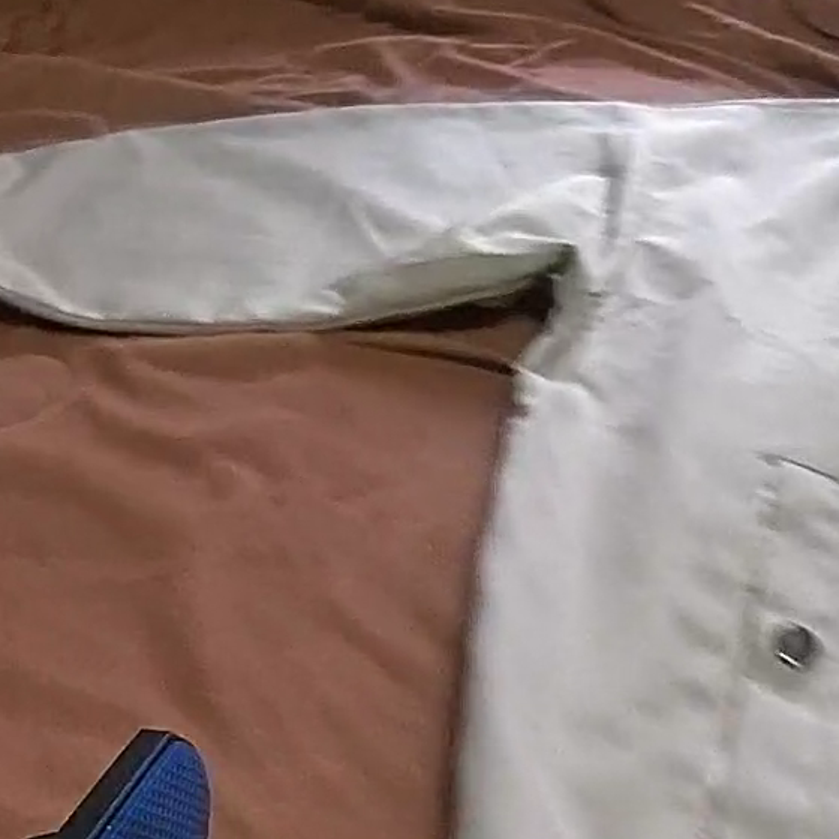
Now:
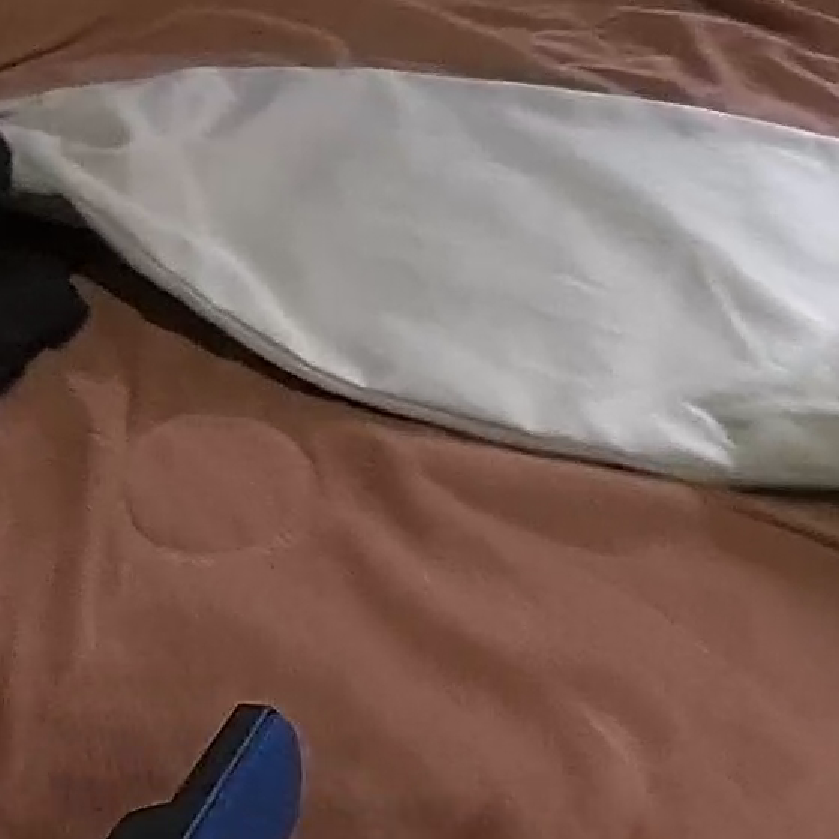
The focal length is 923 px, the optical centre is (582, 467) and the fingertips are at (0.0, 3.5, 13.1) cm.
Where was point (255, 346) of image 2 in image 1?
[34, 311]
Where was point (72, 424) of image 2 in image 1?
out of view
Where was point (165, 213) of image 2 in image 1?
out of view
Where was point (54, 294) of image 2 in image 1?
out of view
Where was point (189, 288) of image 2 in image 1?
out of view
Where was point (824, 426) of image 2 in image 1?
[406, 276]
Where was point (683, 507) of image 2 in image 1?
[307, 346]
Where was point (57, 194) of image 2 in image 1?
out of view
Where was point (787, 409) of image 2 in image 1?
[386, 274]
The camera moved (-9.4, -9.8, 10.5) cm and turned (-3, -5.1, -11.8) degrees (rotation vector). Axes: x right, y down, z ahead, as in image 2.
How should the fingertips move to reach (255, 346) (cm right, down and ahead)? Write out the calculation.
In image 1: (34, 311)
Lens distortion: too large to triangulate
Depth by eye ≈ 26.4 cm
Right of the camera ≈ -9.9 cm
Down from the camera ≈ -3.6 cm
Offset = (right, down, depth) - fingertips = (-9.9, -3.6, 26.4) - (0.0, 3.5, 13.1) = (-9.9, -7.1, 13.3) cm
Would closing now pinch that exact spot? no
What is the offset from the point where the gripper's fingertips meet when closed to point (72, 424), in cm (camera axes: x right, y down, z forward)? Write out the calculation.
In image 1: out of view, so can't triangulate
Depth by eye ≈ 23.9 cm
Right of the camera ≈ -14.8 cm
Down from the camera ≈ -1.2 cm
Offset = (right, down, depth) - fingertips = (-14.8, -1.2, 23.9) - (0.0, 3.5, 13.1) = (-14.8, -4.7, 10.8) cm
Would closing now pinch that exact spot? no
